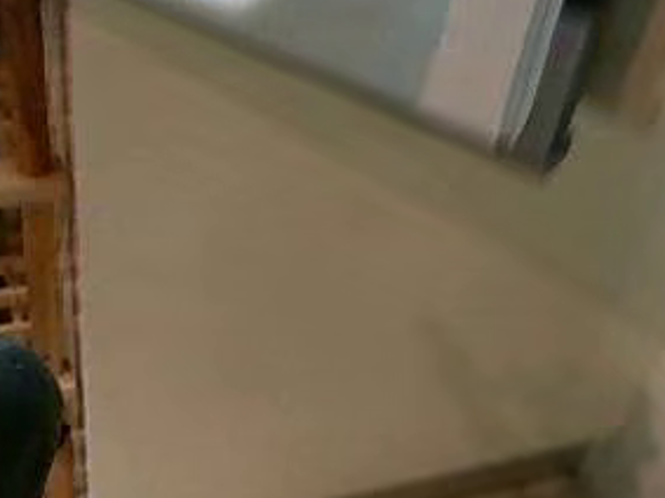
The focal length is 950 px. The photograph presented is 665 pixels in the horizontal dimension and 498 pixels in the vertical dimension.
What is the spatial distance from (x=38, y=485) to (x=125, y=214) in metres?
0.517

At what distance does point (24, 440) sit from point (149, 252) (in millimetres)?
546

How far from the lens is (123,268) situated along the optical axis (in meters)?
0.628

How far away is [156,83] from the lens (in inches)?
21.64

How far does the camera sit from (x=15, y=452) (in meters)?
0.086

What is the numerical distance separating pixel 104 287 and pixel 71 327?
49mm

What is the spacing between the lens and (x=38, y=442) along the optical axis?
0.093 m

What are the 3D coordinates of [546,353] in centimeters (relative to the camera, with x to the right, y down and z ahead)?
(18.8, 9.3, 84.6)

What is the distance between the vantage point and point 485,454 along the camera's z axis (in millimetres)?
912

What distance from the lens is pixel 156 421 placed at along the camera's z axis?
746mm

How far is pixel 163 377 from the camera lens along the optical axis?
71.3 centimetres

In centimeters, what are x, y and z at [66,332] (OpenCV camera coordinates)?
(-18.8, 5.9, 66.6)

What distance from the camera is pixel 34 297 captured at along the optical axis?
64.8 centimetres

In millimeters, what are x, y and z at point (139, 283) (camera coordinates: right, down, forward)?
(-131, 24, 641)

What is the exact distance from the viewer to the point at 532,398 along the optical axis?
2.888ft
